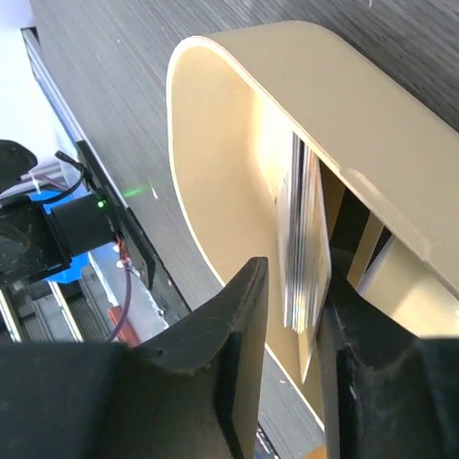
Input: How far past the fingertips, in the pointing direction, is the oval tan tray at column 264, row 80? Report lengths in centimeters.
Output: 1.2 cm
